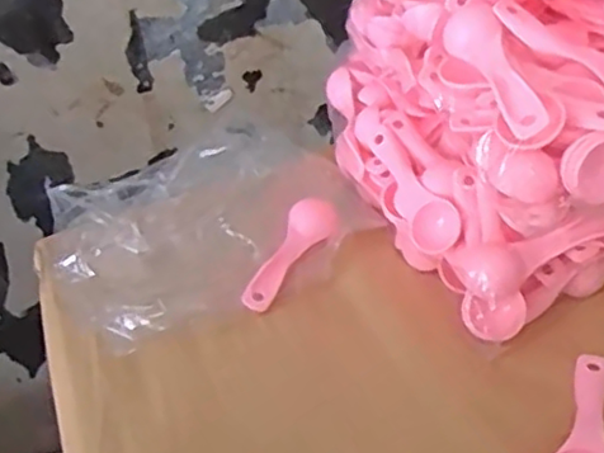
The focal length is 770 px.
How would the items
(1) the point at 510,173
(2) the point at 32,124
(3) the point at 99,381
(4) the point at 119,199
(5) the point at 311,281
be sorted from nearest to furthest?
1. (1) the point at 510,173
2. (3) the point at 99,381
3. (5) the point at 311,281
4. (4) the point at 119,199
5. (2) the point at 32,124

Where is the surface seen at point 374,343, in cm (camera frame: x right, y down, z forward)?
(4.8, 7.8, 51.3)

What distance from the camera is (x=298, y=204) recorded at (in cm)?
58.7

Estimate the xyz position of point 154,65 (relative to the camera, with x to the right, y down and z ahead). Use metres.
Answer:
(-0.214, -0.231, 1.125)

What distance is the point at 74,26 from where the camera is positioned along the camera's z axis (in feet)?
3.487

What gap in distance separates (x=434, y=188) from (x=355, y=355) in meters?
0.126

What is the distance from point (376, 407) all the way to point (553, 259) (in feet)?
0.490

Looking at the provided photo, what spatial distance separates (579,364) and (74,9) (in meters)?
0.840

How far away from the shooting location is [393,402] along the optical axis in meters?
0.477

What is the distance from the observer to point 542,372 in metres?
0.470

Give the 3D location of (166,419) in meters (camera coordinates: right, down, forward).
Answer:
(-0.086, 0.122, 0.481)

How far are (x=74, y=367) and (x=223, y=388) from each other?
0.325ft

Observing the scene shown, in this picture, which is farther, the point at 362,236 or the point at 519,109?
the point at 362,236

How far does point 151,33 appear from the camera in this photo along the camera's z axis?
109.9cm

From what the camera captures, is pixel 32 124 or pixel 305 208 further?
pixel 32 124

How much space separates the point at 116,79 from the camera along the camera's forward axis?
1117mm

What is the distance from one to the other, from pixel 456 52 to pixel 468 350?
0.611ft

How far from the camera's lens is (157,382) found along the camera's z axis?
0.496 m

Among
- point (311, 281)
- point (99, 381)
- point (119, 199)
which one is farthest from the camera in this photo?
point (119, 199)

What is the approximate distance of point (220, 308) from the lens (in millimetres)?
525

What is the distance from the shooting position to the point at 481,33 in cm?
46.9

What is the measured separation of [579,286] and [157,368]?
28.2 cm

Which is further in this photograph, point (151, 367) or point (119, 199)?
point (119, 199)
